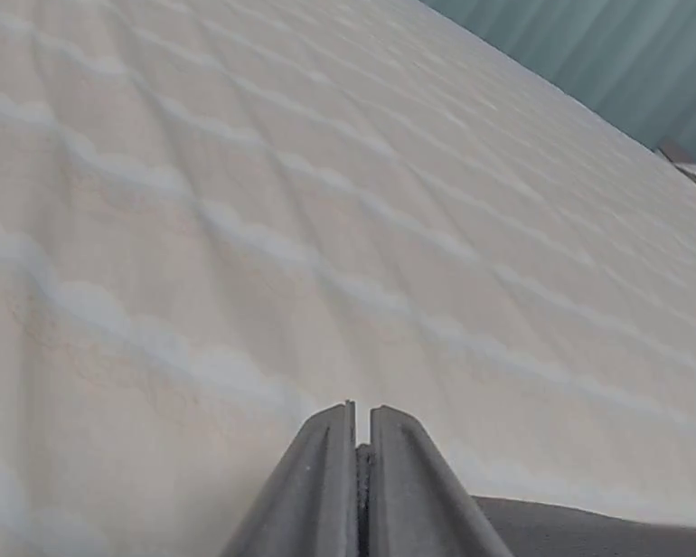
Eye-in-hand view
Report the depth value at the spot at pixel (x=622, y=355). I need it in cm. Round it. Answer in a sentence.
The spot at pixel (x=622, y=355) sits 33 centimetres from the camera.

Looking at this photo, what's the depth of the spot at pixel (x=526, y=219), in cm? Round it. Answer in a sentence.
Along the camera's viewing axis, the spot at pixel (x=526, y=219) is 40 centimetres out.

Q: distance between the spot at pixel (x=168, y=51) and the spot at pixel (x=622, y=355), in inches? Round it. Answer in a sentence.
The segment joining the spot at pixel (x=168, y=51) and the spot at pixel (x=622, y=355) has a length of 16 inches.

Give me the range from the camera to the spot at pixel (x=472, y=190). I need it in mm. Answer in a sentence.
Measured from the camera, the spot at pixel (x=472, y=190) is 388 millimetres away.

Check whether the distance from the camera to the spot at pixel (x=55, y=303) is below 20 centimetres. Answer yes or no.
Yes.

